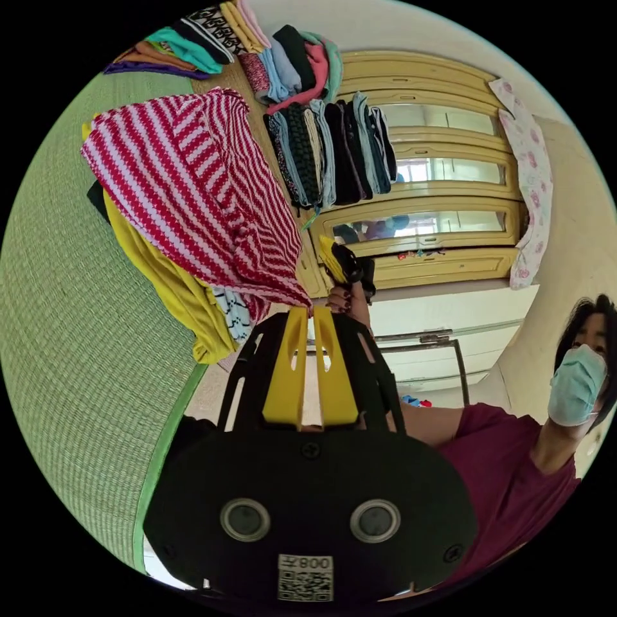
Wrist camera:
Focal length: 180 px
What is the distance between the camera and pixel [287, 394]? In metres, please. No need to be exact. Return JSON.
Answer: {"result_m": 0.07}
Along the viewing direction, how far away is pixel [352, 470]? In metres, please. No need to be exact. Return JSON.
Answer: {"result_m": 0.04}
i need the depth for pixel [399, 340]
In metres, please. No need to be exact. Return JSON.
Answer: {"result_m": 1.09}
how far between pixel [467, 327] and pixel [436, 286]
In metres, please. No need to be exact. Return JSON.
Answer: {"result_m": 0.78}
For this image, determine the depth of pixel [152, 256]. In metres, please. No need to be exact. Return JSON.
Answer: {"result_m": 0.14}
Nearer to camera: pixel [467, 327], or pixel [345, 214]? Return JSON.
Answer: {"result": "pixel [345, 214]"}
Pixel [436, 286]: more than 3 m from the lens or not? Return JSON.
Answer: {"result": false}
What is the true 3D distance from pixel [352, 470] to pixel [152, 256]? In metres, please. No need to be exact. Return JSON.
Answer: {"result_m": 0.23}
